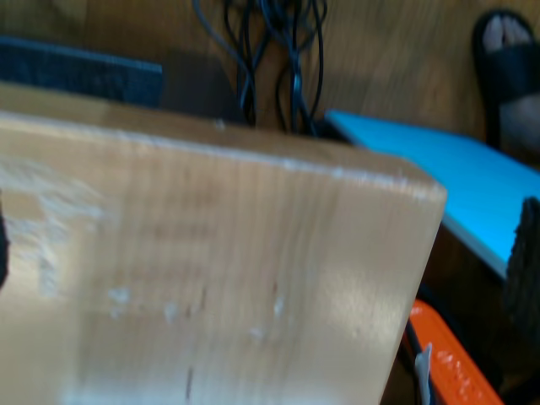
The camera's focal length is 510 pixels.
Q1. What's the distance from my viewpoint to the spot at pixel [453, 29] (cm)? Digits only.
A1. 91.0

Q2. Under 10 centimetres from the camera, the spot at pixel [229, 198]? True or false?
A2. false

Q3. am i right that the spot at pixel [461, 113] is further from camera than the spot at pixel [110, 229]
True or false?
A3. true

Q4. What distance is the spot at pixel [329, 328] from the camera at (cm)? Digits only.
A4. 21.7

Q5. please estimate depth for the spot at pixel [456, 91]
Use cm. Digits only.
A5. 94.9

